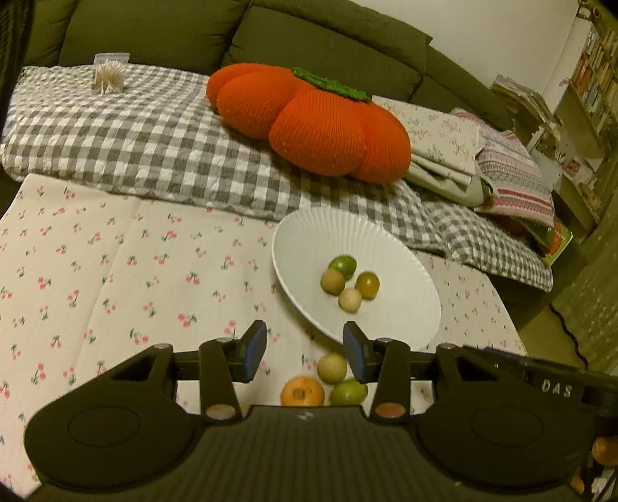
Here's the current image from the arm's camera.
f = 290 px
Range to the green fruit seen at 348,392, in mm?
Approximately 217 millimetres.

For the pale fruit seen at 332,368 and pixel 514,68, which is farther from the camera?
The farther one is pixel 514,68.

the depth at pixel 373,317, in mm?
It's 304 millimetres away.

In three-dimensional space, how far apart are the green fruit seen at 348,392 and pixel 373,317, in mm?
About 106 millimetres, straight-line.

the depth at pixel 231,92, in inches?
Its depth is about 12.7 inches.

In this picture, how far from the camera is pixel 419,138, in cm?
Around 58.3 centimetres.

